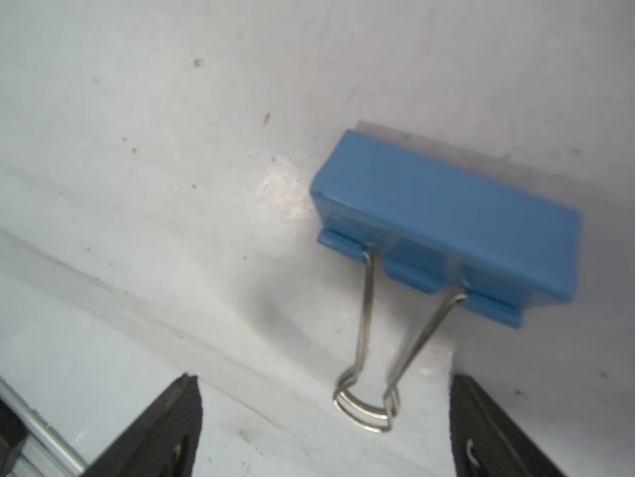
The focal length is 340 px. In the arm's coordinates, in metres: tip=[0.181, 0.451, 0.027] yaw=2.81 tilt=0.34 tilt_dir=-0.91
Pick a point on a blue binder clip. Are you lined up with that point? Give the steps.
Blue binder clip: at (434, 204)
Going straight down, the gripper lands at: (338, 368)
Offset right in the image ≈ 0.024 m
Offset up in the image ≈ 0.057 m
Image right, in the arm's axes = (cos(yaw), sin(yaw)) = (cos(2.81), sin(2.81)) = (-0.946, 0.326)
Image up, in the arm's axes = (-sin(yaw), cos(yaw)) = (-0.326, -0.946)
Move = offset right * image right + offset up * image up = 0.024 * (-0.946, 0.326) + 0.057 * (-0.326, -0.946) = (-0.041, -0.046) m
Target = tip + move = (0.181, 0.451) + (-0.041, -0.046) = (0.140, 0.405) m
Distance to move = sqrt((-0.041)^2 + (-0.046)^2) = 0.062 m
Lined up (within 0.02 m)? 0.062 >= 0.02, so no
